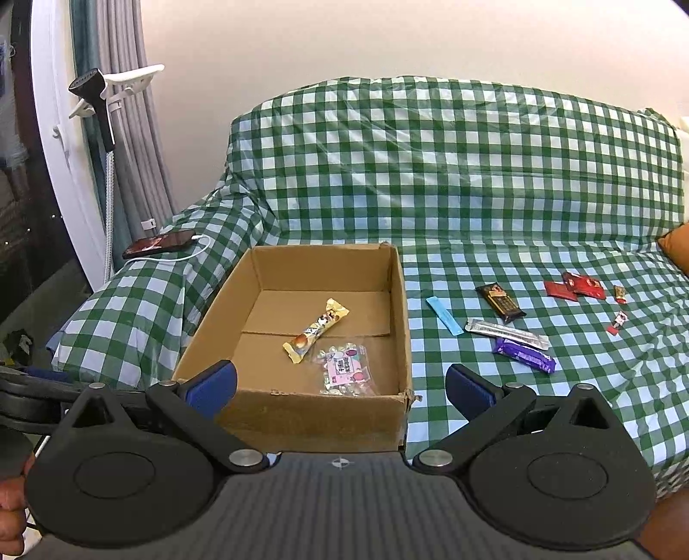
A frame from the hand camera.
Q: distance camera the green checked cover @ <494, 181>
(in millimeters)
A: 732
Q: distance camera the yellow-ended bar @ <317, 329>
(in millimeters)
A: 513
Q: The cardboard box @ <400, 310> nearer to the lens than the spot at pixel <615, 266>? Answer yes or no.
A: yes
